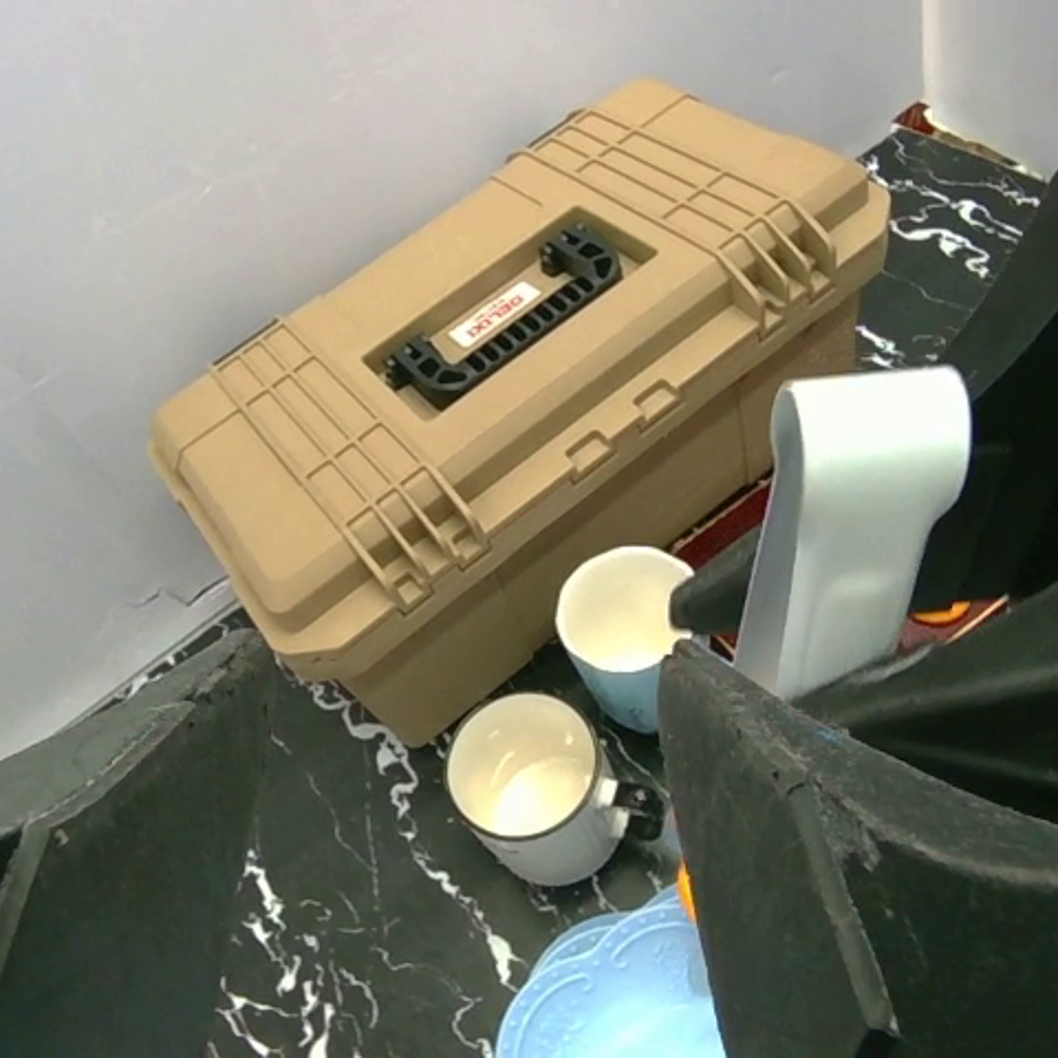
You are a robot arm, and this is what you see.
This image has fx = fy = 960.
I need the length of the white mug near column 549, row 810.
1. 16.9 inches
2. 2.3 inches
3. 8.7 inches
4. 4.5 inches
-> 4. 4.5 inches
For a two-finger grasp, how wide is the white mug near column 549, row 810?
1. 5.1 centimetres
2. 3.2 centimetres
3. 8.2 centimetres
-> 3. 8.2 centimetres
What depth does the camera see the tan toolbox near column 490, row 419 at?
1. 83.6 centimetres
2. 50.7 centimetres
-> 2. 50.7 centimetres
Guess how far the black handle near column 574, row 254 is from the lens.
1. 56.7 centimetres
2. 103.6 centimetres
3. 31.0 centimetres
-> 1. 56.7 centimetres
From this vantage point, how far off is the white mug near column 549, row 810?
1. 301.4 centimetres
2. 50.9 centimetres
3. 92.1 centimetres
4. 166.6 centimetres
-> 2. 50.9 centimetres
